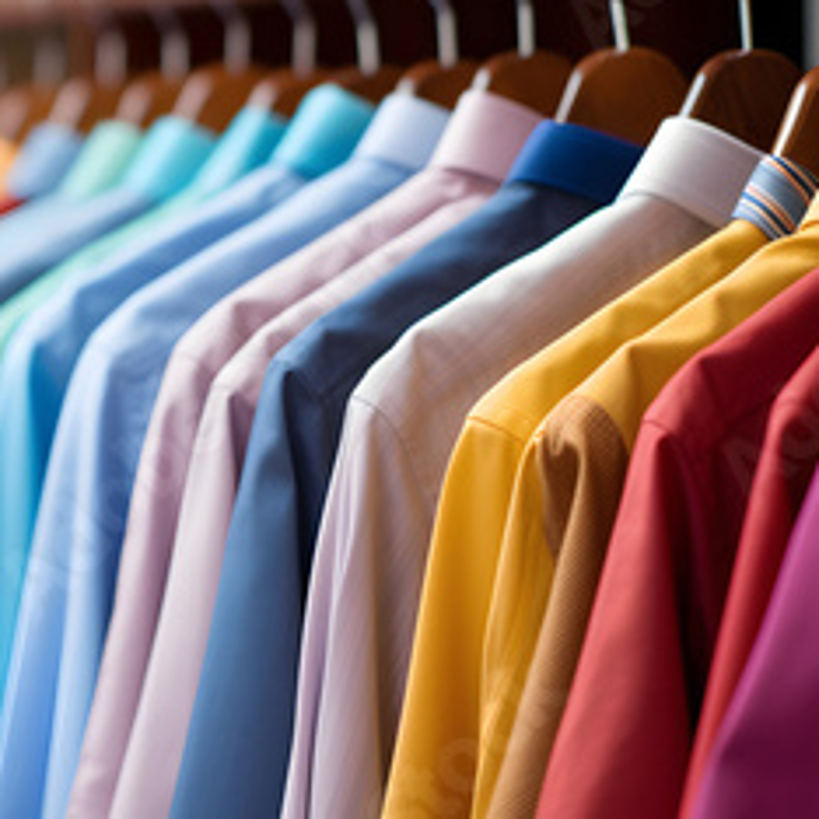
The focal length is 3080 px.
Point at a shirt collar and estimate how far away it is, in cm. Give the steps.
Pixel: (694, 169)
Edges: (638, 162), (747, 173)
Size in the image = √((747 - 638)² + (173 - 162)²) = 110 px
Actual size ≈ 4.9 cm
Distance = focal length · actual size / size in the image = 3080 · 4.9 / 110 = 137.2 cm
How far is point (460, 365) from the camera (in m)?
1.33
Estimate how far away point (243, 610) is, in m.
1.34
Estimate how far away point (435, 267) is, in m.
1.41
